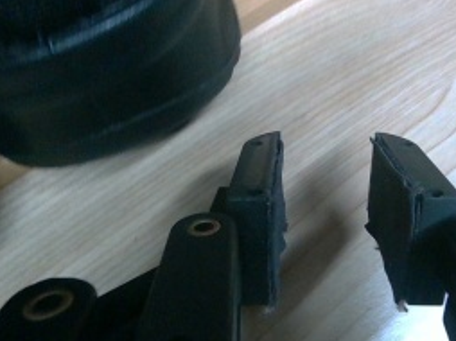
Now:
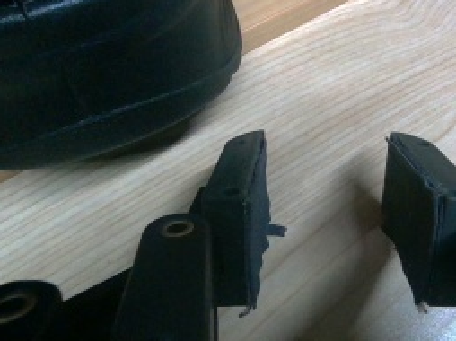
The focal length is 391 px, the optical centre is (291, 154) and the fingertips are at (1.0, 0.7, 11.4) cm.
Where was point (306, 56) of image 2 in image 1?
[302, 35]
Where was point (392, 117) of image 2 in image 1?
[383, 97]
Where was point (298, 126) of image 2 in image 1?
[296, 108]
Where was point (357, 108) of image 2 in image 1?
[351, 89]
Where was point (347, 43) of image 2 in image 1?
[341, 21]
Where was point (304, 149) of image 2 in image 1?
[302, 131]
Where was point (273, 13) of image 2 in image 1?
out of view
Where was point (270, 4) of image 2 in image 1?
out of view
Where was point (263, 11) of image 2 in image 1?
out of view
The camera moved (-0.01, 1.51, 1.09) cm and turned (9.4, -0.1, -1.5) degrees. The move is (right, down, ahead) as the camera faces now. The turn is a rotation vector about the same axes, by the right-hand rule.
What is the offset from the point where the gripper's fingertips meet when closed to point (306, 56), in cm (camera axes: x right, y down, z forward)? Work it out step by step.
Match in image 1: (302, 35)
Lens distortion: small
Corrected for the turn = (302, 35) rotated by (-9.4, 0.1, 1.5) degrees = (304, 103)
Disparity in y = 103 - 56 = 47 px
Pixels from centre = 103 - 154 = -51 px
Depth = (focal length * move down - pixels from centre * move ahead) / disparity = (391 * 1.51 - (-51) * 1.09) / 47 = (590.41 - (-55.59)) / 47 = 646 / 47 = 13.7 cm
Right of the camera = (x - centre x) * depth / focal length = (306 - 291) * 13.7 / 391 = 0.5 cm
Down from the camera = (y - centre y) * depth / focal length = (56 - 154) * 13.7 / 391 = -3.4 cm
Offset = (right, down, depth) - fingertips = (0.5, -3.4, 13.7) - (1.0, 0.7, 11.4) = (-0.5, -4.1, 2.3) cm
Between the fingers? no
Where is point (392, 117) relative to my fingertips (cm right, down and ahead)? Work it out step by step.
Match in image 1: (383, 97)
Lens distortion: small
Corrected for the turn = (383, 97) rotated by (-9.4, 0.1, 1.5) degrees = (383, 164)
Disparity in y = 164 - 117 = 47 px
Pixels from centre = 164 - 154 = 10 px
Depth = (focal length * move down - pixels from centre * move ahead) / disparity = (391 * 1.51 - 10 * 1.09) / 47 = (590.41 - 10.9) / 47 = 579.51 / 47 = 12.3 cm
Right of the camera = (x - centre x) * depth / focal length = (392 - 291) * 12.3 / 391 = 3.2 cm
Down from the camera = (y - centre y) * depth / focal length = (117 - 154) * 12.3 / 391 = -1.2 cm
Offset = (right, down, depth) - fingertips = (3.2, -1.2, 12.3) - (1.0, 0.7, 11.4) = (2.2, -1.9, 0.9) cm
Between the fingers? maybe
